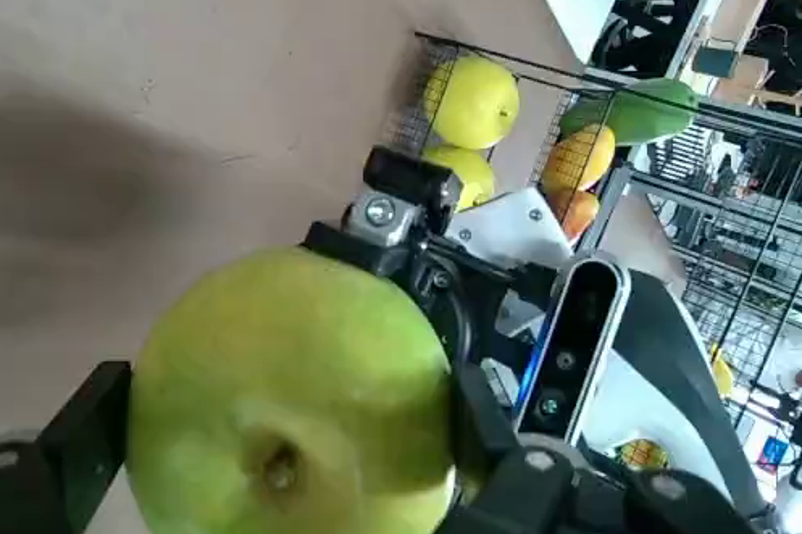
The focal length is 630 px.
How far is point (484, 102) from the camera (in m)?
0.732
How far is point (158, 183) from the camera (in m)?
0.535
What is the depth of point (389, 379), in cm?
13.0
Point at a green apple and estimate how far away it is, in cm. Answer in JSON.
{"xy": [289, 433], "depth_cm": 12.5}
